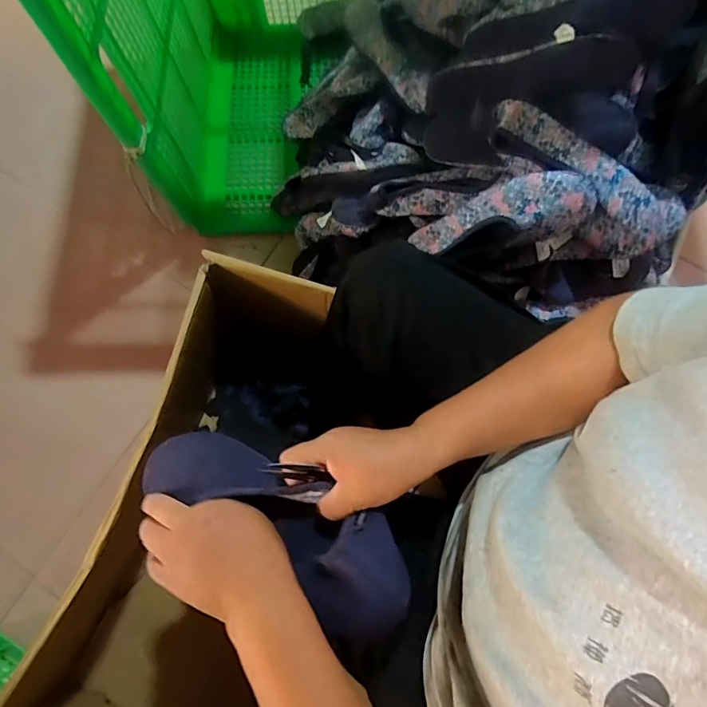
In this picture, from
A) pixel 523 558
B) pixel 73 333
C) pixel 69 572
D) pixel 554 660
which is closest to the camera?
pixel 554 660

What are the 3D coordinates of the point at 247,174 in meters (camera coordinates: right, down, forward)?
(-0.238, -0.404, 1.039)

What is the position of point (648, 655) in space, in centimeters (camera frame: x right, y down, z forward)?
(13.1, 13.4, 20.5)

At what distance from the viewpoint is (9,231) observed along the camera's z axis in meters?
1.04

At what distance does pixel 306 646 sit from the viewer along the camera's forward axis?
33.4 cm

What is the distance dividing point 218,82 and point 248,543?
3.346 feet

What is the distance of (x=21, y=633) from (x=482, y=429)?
3.024 feet

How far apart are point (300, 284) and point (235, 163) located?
53.7 centimetres

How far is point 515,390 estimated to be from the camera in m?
0.37

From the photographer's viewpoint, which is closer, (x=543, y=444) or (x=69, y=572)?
(x=543, y=444)

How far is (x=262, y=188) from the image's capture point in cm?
103.1

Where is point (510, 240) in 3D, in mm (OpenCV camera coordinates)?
(213, -154, 627)

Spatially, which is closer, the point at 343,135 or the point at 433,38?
the point at 433,38

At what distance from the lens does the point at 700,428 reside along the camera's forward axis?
24.5cm

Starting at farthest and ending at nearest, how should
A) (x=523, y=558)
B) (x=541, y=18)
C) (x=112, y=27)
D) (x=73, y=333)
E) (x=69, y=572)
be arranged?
(x=73, y=333) > (x=69, y=572) > (x=112, y=27) > (x=541, y=18) > (x=523, y=558)

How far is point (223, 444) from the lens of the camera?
0.43m

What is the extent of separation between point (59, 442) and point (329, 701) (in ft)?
2.77

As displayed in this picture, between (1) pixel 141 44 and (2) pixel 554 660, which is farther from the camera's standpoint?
(1) pixel 141 44

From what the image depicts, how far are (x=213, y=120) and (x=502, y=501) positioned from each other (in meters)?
1.00

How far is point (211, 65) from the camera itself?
1.01m

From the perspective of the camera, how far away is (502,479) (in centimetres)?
39.0

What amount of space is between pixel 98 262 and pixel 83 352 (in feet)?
0.67

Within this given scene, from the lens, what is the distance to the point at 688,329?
31.4cm
